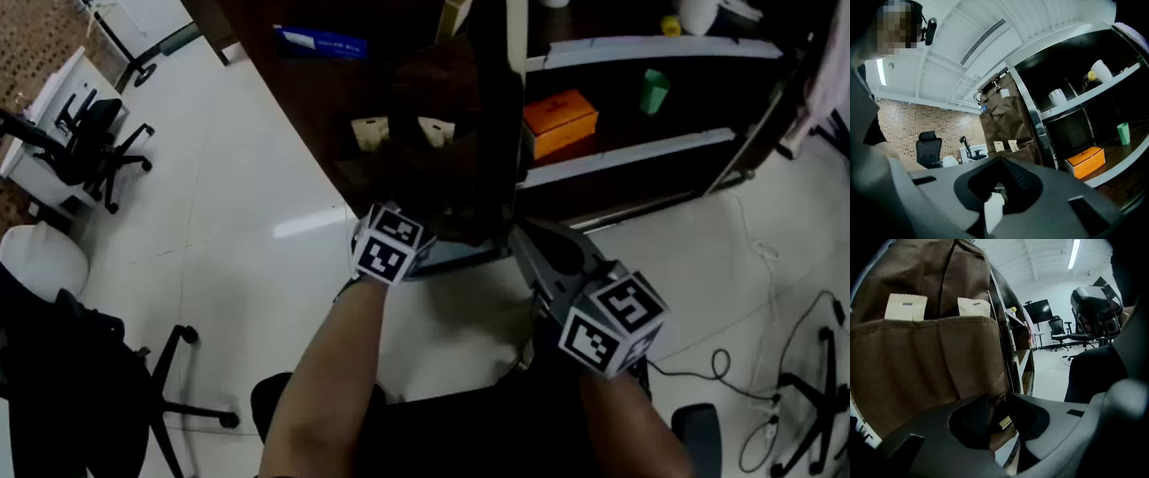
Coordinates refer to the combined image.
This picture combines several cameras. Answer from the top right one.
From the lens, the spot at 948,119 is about 8 feet away.
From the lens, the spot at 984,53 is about 4 feet away.
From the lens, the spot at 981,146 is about 9 feet away.
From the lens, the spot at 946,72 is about 5 feet away.
